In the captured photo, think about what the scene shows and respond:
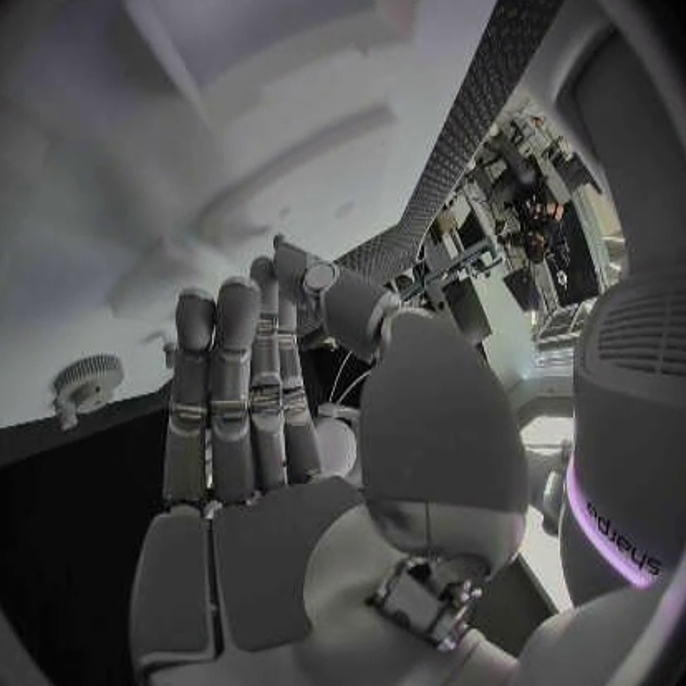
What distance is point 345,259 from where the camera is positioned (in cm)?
27.5

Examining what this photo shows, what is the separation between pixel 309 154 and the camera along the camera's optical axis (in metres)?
0.093

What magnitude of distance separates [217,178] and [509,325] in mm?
3263

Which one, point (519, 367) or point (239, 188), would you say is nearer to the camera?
point (239, 188)

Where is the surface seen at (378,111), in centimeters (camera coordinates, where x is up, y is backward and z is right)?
(9.4, -9.0, 2.0)

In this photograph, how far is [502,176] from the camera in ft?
4.974

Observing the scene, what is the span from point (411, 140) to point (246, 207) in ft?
0.364

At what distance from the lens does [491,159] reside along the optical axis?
5.118ft

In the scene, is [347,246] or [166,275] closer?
[166,275]

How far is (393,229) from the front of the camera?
276mm

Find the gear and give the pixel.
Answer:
(85, 388)

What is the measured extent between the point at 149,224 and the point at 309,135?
7.8cm

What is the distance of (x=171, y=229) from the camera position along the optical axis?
8.0 cm

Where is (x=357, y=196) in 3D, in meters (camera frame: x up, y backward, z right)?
(0.087, -0.152, 0.011)

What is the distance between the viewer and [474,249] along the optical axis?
3.402 feet

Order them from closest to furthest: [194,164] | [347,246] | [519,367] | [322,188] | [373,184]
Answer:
[194,164] < [322,188] < [373,184] < [347,246] < [519,367]

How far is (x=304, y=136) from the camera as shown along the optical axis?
0.083m

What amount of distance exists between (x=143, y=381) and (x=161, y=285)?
0.171 metres
